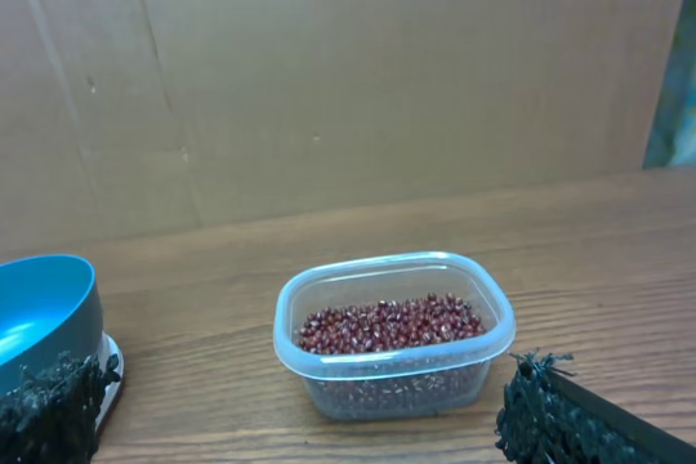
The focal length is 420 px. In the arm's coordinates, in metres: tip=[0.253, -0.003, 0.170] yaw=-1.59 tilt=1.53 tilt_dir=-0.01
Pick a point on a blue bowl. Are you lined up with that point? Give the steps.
Blue bowl: at (12, 315)
Where the gripper would land if lowered straight down: below the image
Offset right in the image ≈ -0.286 m
Offset up in the image ≈ 0.226 m
Image right, in the arm's axes = (cos(yaw), sin(yaw)) = (cos(-1.59), sin(-1.59)) = (-0.019, -1.000)
Image up, in the arm's axes = (-sin(yaw), cos(yaw)) = (1.000, -0.019)
Move = offset right × image right + offset up × image up = -0.286 × (-0.019, -1.000) + 0.226 × (1.000, -0.019) = (0.231, 0.282) m
New position = tip + move = (0.253, -0.003) + (0.231, 0.282) = (0.484, 0.279) m
Length of the move = √(0.231² + 0.282²) = 0.365 m
Lined up (within 0.02 m)? 0.365 ≥ 0.02, so no
